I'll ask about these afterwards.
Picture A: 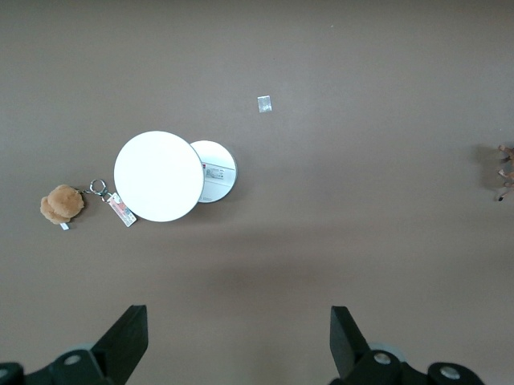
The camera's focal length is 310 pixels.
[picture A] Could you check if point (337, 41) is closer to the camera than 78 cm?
Yes.
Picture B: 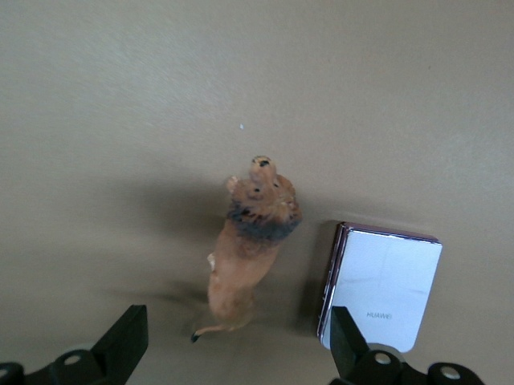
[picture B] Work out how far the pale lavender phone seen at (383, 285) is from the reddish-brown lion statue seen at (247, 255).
10.9 cm.
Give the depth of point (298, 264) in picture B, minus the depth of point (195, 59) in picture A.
-38.1 cm.
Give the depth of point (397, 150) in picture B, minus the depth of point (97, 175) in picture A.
-41.2 cm.
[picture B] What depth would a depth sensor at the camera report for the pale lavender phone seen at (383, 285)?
20.9 cm.
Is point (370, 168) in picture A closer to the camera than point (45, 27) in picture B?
No.
